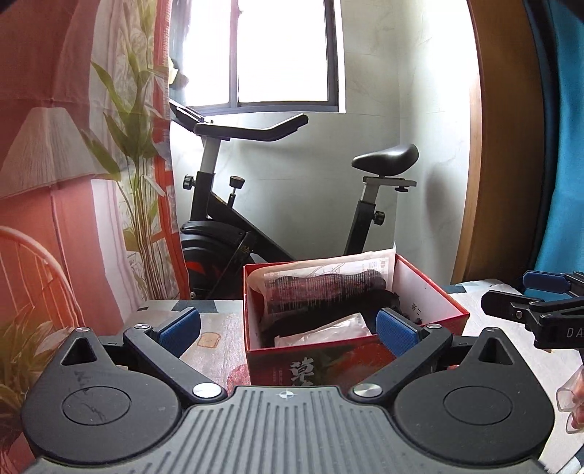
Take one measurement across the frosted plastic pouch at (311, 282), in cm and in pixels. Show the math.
Real size ≈ 24.0 cm
Edge pixels: (263, 298), (395, 257)
Size in pixels = √((395 − 263)² + (298 − 257)²) = 138 px
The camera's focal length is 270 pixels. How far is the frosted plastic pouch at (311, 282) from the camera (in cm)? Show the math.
Depth = focal length × real size ÷ size in pixels = 270 × 24.0 ÷ 138 = 47.0 cm
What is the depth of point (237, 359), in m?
0.426
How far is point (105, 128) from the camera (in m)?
0.407
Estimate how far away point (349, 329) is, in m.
0.387
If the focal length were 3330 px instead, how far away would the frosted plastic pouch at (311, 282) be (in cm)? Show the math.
Depth = focal length × real size ÷ size in pixels = 3330 × 24.0 ÷ 138 = 579.1 cm
